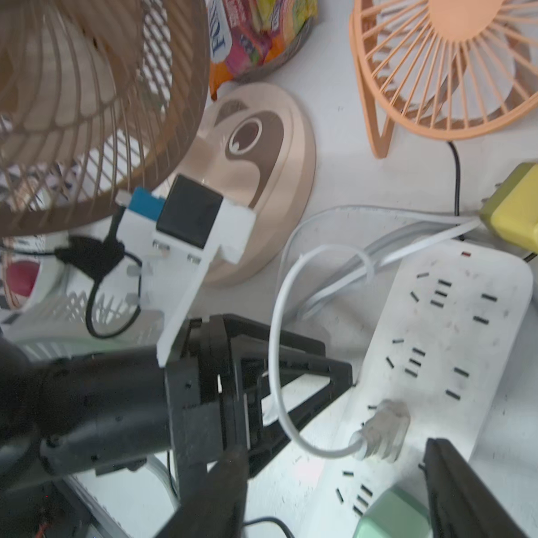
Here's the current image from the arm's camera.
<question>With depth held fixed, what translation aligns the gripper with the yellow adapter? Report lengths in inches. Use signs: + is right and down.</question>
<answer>(4.7, -1.7)</answer>
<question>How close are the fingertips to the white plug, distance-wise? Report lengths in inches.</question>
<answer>3.6</answer>
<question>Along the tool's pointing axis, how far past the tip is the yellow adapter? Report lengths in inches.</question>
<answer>3.9</answer>
